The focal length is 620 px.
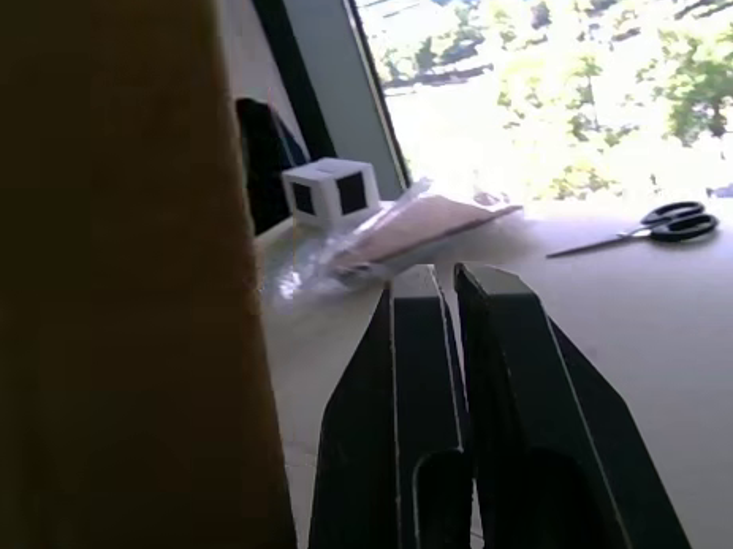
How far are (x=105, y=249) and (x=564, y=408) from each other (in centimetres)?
4.9

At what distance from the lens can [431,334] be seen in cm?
7.5

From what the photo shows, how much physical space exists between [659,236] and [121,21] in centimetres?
50.6

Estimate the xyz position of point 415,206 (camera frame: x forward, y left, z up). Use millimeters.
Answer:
(609, -48, 67)

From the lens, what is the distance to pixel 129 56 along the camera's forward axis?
6.2cm

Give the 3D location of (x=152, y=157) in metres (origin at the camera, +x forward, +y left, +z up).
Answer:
(0.063, 0.021, 0.012)

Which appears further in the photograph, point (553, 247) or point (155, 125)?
point (553, 247)

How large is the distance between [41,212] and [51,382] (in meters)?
0.017

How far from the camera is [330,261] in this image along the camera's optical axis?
0.606 m

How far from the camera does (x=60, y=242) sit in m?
0.062

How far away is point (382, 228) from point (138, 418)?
549 mm

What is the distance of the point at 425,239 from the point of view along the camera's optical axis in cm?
60.4

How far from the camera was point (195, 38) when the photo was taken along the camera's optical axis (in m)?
0.063

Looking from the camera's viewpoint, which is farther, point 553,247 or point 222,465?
point 553,247

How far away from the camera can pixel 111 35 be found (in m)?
0.062

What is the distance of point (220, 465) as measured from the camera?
6.5 centimetres

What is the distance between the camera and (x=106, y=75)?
0.062 metres

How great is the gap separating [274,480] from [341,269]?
53.1cm

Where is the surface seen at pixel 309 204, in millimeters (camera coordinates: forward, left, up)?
(691, 63, 77)

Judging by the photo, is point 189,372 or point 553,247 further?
point 553,247
